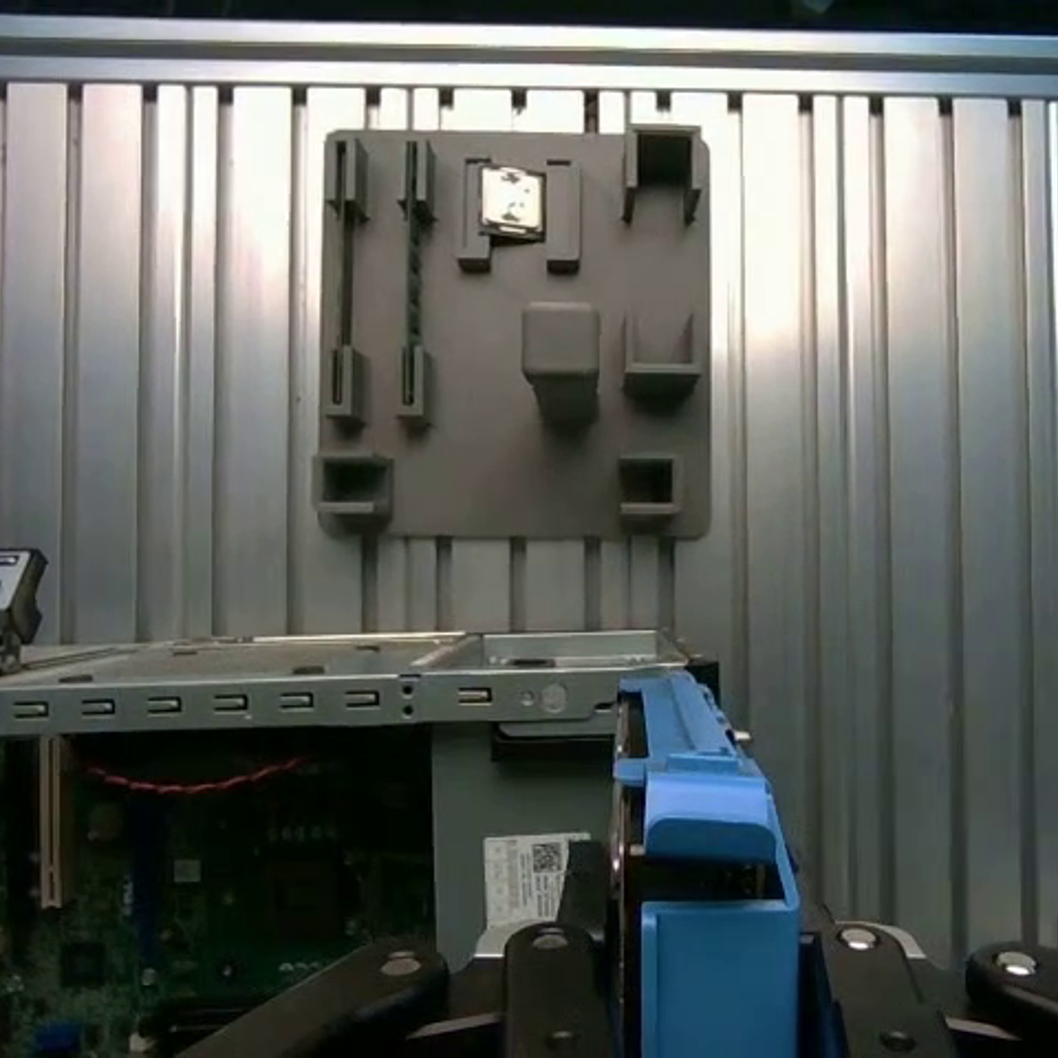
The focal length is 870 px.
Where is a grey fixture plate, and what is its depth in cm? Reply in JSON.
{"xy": [441, 446], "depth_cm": 46.0}
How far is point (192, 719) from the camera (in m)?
0.289
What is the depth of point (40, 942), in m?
0.433
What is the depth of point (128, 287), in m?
0.462
